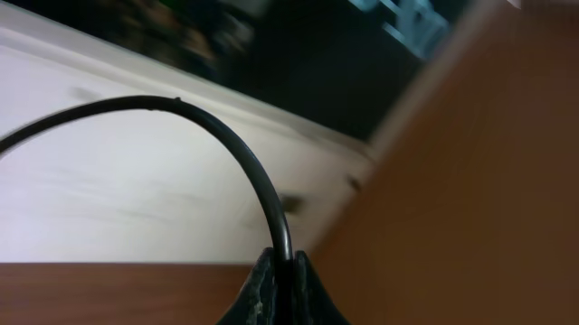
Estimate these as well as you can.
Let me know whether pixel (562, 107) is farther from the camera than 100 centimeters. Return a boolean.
False
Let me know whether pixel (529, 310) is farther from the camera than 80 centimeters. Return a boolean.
False
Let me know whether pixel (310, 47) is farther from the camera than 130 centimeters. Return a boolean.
False
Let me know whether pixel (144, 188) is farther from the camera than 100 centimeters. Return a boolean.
False
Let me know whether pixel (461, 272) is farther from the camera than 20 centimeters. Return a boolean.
True
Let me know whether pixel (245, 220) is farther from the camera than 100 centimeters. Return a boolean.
False
